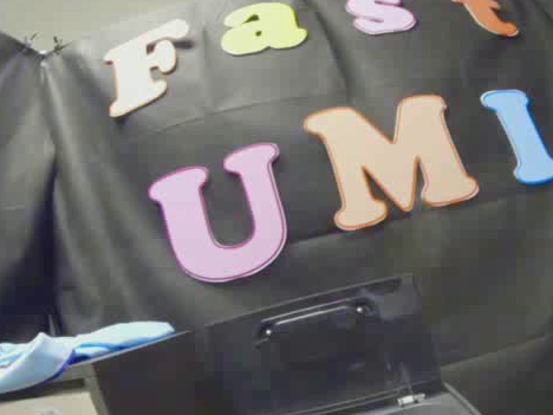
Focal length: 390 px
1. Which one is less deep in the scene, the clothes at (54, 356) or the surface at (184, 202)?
It's the clothes at (54, 356).
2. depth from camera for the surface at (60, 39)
Around 104.3 centimeters.
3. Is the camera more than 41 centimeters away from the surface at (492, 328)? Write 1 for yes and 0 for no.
1
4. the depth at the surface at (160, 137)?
87.9 centimeters from the camera.
